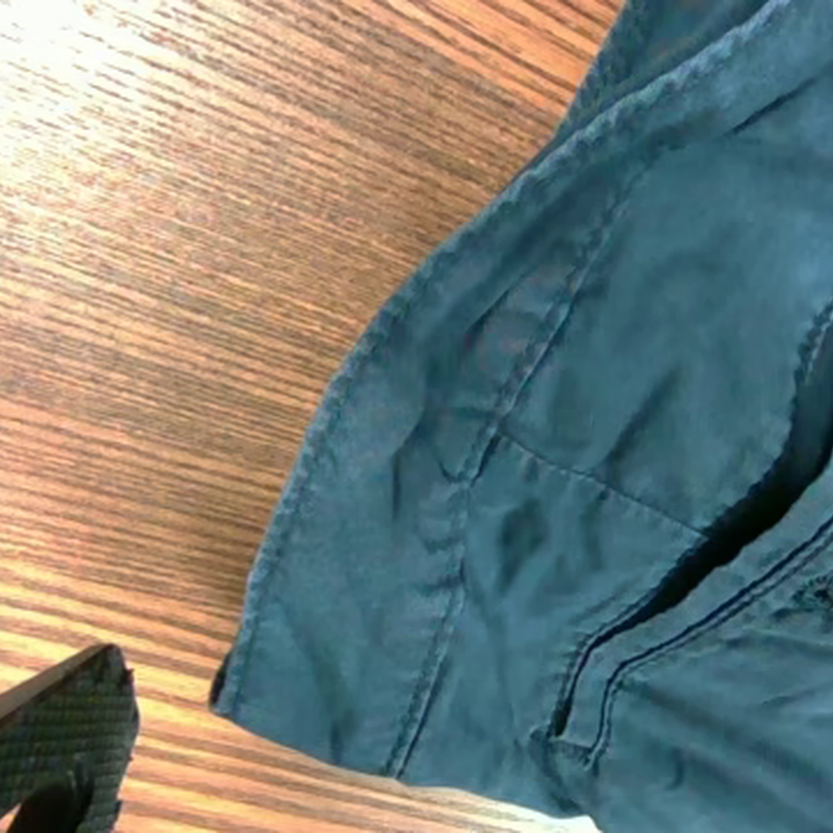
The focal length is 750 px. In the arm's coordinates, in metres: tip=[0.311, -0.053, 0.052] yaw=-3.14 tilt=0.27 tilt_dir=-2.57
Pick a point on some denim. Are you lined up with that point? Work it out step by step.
Denim: pixel (783, 408)
Going straight down, the gripper lands at: (430, 489)
Offset right in the picture ≈ 0.081 m
Offset up in the picture ≈ 0.012 m
Picture right, in the arm's axes = (cos(yaw), sin(yaw)) = (cos(-3.14), sin(-3.14)) = (-1.000, -0.002)
Picture up, in the arm's axes = (-sin(yaw), cos(yaw)) = (0.002, -1.000)
Move = offset right × picture right + offset up × picture up = 0.081 × (-1.000, -0.002) + 0.012 × (0.002, -1.000) = (-0.081, -0.012) m
Target = tip + move = (0.311, -0.053) + (-0.081, -0.012) = (0.230, -0.065) m
Distance to move = √((-0.081)² + (-0.012)²) = 0.082 m
Lined up (within 0.02 m)? 0.082 ≥ 0.02, so no
